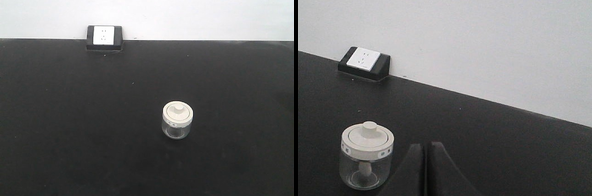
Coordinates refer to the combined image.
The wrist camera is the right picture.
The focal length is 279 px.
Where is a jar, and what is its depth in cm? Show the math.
Pixel: (366, 156)
Edge pixels: (363, 190), (369, 121)
Apparent span = √((369 - 363)² + (190 - 121)²) = 69 px
Physical span ≈ 10.6 cm
Depth = focal length · physical span / apparent span = 279 · 10.6 / 69 = 42.9 cm
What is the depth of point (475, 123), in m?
0.730
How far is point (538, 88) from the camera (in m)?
0.842
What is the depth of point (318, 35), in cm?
102.0
